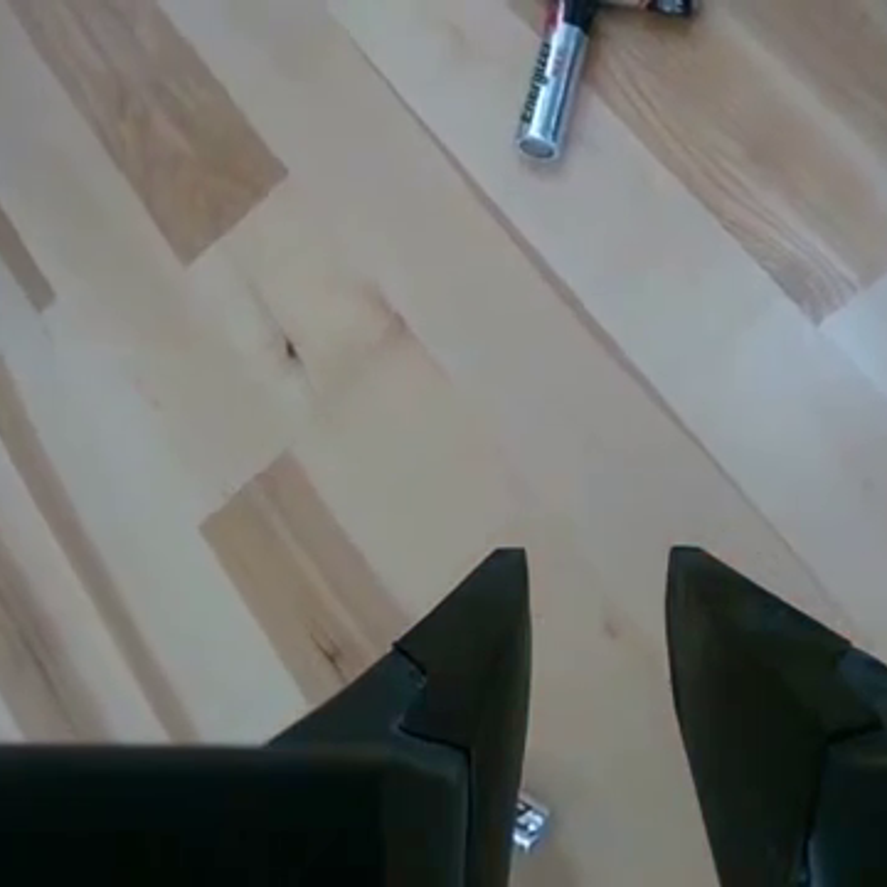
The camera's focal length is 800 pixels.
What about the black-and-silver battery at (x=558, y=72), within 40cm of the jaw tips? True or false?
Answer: true
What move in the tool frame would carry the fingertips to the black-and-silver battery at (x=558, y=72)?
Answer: right by 0.1cm, up by 7.8cm, forward by 15.7cm
